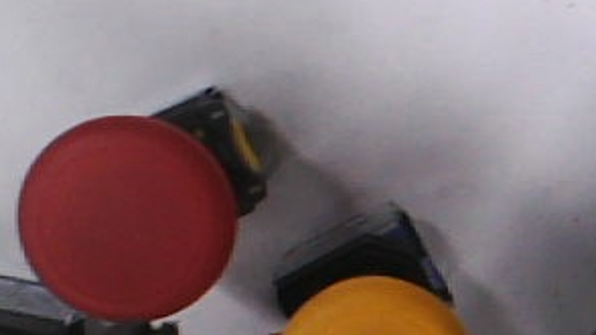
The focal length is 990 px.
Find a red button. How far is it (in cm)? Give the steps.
Pixel: (124, 202)
Edges: (19, 218), (236, 218)
Size in the image = 236 − 19 = 217 px
Physical size ≈ 3.8 cm
Distance = focal length × physical size / size in the image = 990 × 3.8 / 217 = 17.3 cm
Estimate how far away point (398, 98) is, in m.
0.255
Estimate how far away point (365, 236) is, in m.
0.235
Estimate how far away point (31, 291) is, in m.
0.248
